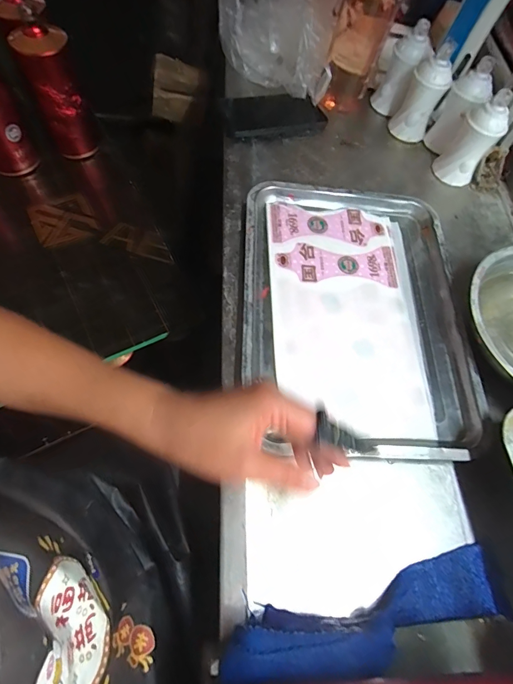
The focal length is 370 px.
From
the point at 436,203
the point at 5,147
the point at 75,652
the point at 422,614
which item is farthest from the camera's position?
the point at 5,147

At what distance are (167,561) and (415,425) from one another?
278 millimetres

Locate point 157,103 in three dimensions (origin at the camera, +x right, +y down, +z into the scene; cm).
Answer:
(-19.9, -48.2, 75.4)

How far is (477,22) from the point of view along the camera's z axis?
0.61 m

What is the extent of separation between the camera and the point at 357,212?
0.50 metres

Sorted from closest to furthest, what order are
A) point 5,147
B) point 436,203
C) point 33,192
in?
point 436,203 < point 5,147 < point 33,192

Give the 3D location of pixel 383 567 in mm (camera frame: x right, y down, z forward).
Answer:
(116, 206, 341)

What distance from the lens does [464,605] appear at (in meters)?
0.33

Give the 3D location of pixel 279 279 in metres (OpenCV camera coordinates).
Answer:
(0.027, -0.073, 0.439)

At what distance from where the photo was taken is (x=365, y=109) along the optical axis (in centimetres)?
61.7

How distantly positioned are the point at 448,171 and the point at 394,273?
0.21 meters

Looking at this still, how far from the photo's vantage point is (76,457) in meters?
0.42

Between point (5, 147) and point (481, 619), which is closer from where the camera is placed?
point (481, 619)

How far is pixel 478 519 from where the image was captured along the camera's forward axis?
0.36 meters

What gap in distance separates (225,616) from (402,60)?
732 millimetres

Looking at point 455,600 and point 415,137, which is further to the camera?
point 415,137

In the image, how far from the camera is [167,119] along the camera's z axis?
0.78 metres

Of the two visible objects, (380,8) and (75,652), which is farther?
(380,8)

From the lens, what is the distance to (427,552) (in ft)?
1.13

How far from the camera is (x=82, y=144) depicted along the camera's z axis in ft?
2.21

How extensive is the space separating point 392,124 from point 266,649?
0.68 metres

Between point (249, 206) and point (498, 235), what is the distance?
361mm
